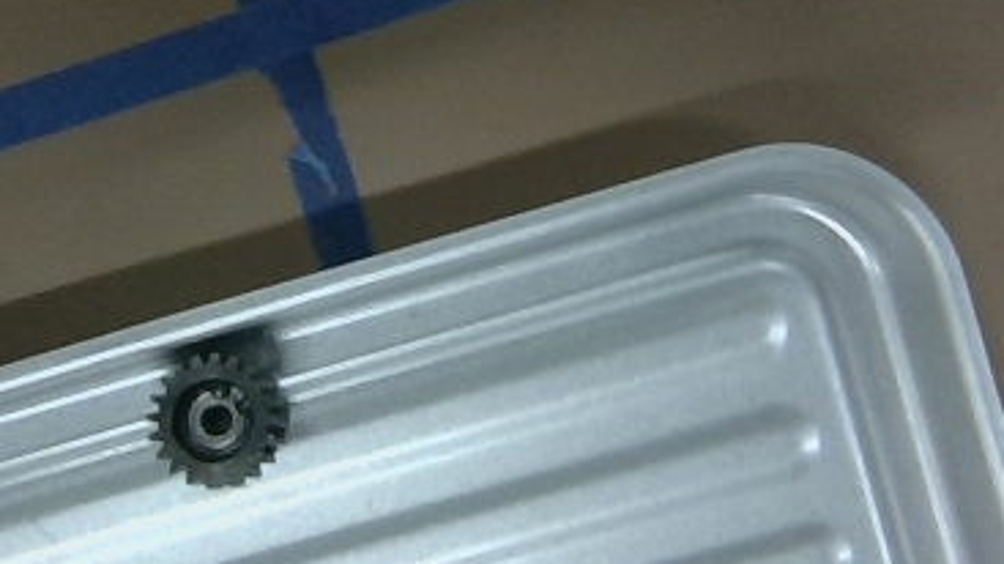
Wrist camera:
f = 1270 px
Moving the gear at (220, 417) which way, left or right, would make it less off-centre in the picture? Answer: right
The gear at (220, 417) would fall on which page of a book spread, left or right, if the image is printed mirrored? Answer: right
